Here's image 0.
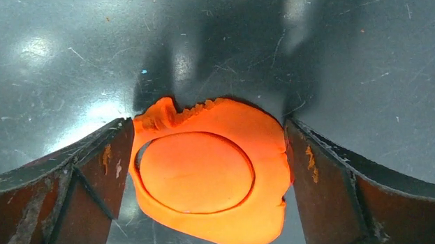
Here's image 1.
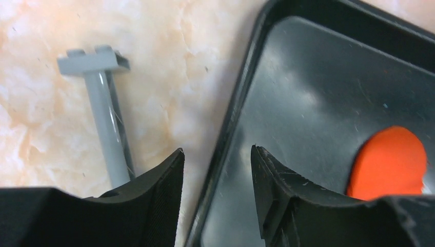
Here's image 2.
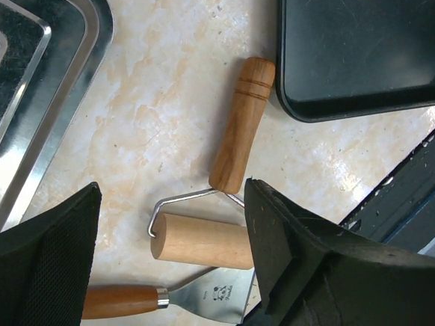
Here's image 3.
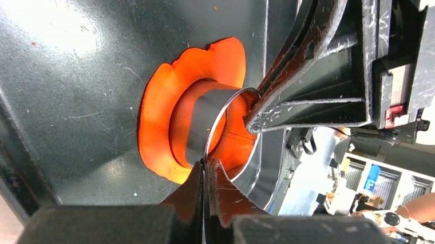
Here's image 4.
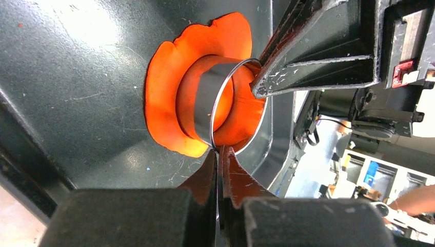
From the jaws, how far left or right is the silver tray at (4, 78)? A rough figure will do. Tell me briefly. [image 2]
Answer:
It's 5 inches to the left.
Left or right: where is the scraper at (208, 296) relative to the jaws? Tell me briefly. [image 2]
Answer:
Right!
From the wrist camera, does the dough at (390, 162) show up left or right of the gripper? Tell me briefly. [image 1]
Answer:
From what I can see, right.
